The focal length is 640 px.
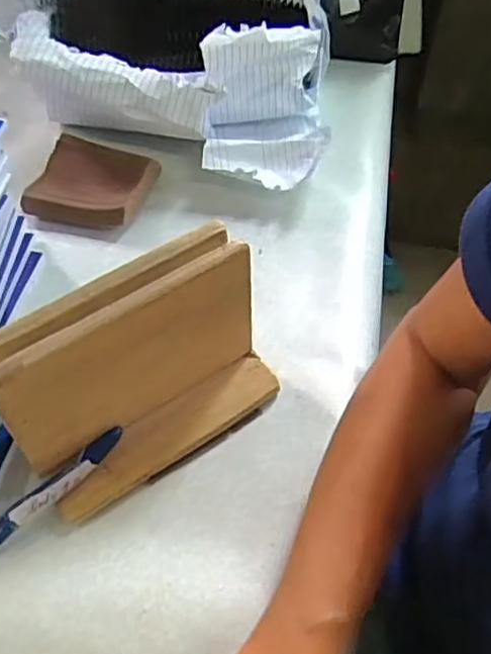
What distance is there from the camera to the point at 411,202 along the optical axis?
1.57 meters

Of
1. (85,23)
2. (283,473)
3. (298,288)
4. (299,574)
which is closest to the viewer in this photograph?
(299,574)

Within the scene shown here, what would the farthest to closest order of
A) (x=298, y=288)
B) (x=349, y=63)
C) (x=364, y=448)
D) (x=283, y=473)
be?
(x=349, y=63) > (x=298, y=288) > (x=283, y=473) > (x=364, y=448)

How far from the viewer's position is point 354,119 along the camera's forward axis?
2.067ft

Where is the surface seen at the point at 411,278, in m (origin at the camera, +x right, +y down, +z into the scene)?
(0.405, -0.115, 1.567)

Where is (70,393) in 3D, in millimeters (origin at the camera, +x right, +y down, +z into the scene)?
(-95, 37, 349)

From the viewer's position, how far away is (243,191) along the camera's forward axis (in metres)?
0.55

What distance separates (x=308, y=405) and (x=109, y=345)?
14.9 cm

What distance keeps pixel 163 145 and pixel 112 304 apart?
0.29 meters

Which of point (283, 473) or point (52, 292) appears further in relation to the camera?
point (52, 292)

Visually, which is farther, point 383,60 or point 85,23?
point 383,60

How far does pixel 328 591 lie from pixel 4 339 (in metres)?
0.20

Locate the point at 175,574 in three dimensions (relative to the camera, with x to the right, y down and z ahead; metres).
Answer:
(-0.040, 0.140, 0.358)

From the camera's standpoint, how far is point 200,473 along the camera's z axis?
1.307 ft

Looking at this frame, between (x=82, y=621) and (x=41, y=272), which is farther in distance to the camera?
(x=41, y=272)

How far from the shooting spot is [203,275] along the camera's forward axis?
35.2 centimetres

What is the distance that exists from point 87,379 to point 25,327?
0.04 m

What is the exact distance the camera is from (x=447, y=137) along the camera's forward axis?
1.51 metres

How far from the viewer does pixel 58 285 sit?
494mm

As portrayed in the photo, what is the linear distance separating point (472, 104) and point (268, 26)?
1131 millimetres

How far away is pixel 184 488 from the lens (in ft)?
1.29

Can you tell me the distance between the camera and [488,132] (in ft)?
5.00

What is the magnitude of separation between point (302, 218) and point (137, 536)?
28.9 centimetres
